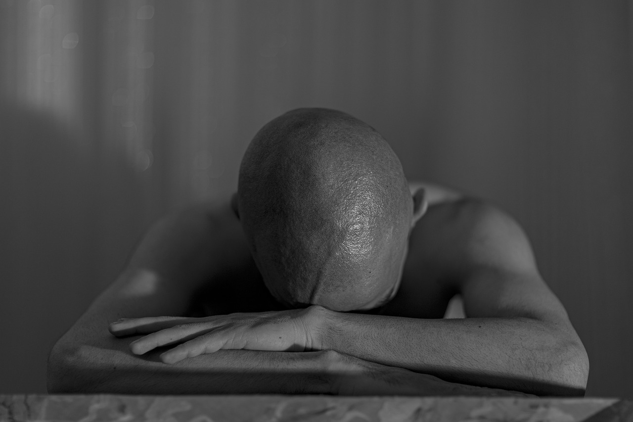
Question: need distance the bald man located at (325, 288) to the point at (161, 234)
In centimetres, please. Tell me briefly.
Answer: Around 29.1 cm.

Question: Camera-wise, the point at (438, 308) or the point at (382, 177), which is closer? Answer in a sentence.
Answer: It's the point at (382, 177).

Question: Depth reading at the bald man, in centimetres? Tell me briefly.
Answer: Approximately 79.4 cm.

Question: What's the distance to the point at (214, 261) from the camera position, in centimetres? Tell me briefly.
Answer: Looks like 101.1 cm.

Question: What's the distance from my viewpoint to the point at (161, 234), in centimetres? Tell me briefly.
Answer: 100.9 cm, roughly.

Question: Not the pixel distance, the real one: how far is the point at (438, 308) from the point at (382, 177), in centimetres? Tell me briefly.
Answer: Estimated: 27.8 cm.

